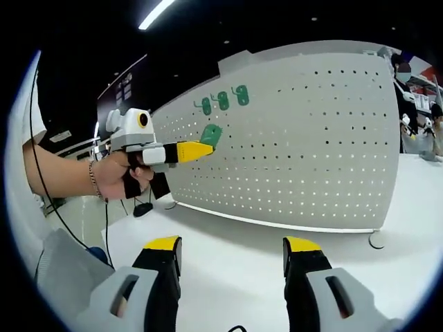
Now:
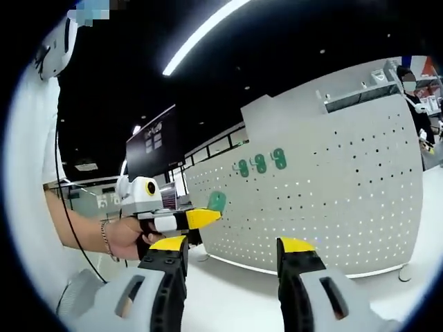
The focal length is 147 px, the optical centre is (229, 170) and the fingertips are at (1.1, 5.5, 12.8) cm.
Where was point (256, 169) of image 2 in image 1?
[218, 106]
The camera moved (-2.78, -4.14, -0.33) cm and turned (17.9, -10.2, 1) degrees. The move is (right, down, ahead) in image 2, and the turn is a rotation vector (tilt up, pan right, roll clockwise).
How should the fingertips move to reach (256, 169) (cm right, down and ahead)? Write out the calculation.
Same point in image 1: (218, 106)
Lens distortion: too large to triangulate
Estimated depth ~ 34.5 cm
Right of the camera = (x - centre x) * depth / focal length = (256 - 229) * 34.5 / 147 = 6.3 cm
Down from the camera = (y - centre y) * depth / focal length = (169 - 170) * 34.5 / 147 = -0.2 cm
Offset = (right, down, depth) - fingertips = (6.3, -0.2, 34.5) - (1.1, 5.5, 12.8) = (5.2, -5.7, 21.7) cm
Between the fingers? no
